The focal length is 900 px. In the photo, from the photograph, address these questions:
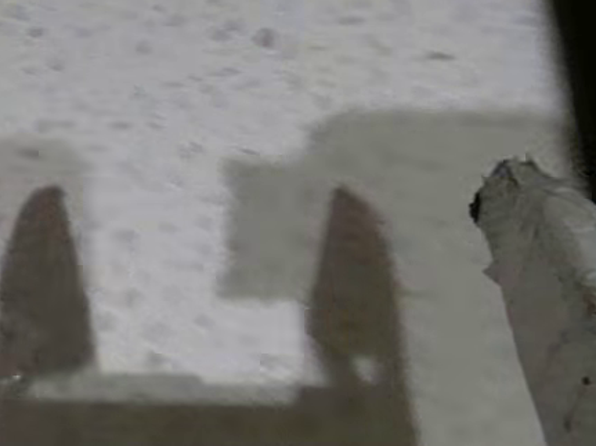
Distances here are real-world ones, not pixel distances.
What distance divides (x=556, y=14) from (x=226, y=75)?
7.0cm

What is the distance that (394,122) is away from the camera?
0.620 ft

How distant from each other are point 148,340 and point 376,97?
69 mm

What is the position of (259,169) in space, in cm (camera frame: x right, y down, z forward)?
(-0.9, -1.1, 18.3)

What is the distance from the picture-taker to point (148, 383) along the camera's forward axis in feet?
0.54

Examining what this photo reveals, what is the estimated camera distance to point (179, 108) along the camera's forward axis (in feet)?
0.61

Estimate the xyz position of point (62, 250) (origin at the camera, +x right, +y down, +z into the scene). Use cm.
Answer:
(-4.7, 0.5, 17.3)

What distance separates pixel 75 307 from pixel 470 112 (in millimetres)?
89

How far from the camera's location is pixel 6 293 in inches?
6.63

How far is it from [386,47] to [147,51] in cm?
5.0

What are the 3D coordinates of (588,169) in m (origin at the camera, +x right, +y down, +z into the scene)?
(0.055, -0.010, 0.189)

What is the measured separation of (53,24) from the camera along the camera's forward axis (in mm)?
190

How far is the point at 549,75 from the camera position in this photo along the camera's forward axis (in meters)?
0.20

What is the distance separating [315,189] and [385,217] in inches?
0.57

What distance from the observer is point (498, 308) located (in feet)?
0.58

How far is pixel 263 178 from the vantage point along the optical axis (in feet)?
0.60

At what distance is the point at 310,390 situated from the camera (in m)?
0.17
